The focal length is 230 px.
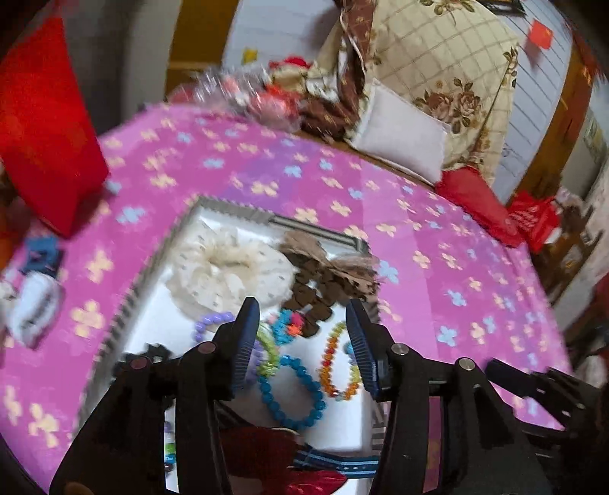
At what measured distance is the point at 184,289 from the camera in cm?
18.0

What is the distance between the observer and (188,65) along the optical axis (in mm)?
809

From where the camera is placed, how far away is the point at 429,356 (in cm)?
23.5

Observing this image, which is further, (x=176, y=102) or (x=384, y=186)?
(x=176, y=102)

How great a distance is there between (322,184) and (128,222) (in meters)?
0.350

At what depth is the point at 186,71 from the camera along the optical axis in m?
0.827

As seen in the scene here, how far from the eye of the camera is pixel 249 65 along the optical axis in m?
0.692

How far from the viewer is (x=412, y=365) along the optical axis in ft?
0.216

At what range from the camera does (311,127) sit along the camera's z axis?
764 millimetres

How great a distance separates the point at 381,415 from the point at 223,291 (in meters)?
0.173

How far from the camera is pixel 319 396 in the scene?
173 millimetres

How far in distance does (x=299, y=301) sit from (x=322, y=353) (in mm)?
56

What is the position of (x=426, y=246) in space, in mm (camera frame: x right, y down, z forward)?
(242, -4, 405)

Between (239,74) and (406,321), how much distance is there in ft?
3.042

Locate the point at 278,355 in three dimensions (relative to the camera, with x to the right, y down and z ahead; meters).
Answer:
(-0.019, 0.089, 0.180)

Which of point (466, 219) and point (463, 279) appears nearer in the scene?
point (463, 279)

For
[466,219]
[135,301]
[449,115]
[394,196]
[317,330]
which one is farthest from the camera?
[449,115]

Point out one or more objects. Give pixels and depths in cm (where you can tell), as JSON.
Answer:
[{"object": "striped-rim tray", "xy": [243, 213], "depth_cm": 27.9}, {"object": "blue bead bracelet", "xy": [292, 392]}]
